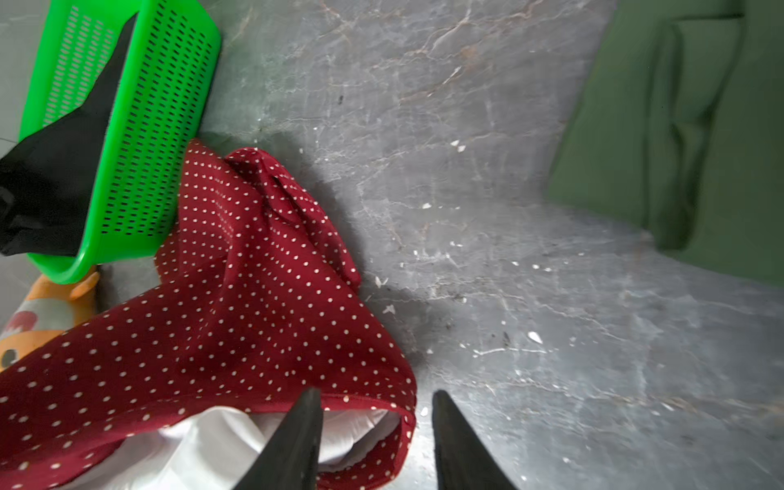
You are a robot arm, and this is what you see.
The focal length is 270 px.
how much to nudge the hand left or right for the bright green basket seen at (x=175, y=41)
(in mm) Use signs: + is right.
-225
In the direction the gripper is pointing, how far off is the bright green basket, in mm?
299
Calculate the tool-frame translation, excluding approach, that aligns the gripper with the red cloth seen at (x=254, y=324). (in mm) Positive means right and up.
[-106, -72]
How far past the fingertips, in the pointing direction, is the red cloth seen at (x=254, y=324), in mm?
118
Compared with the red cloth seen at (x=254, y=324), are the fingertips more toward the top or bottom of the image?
bottom
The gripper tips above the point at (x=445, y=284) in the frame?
no
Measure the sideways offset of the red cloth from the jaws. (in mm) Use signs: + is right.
-106
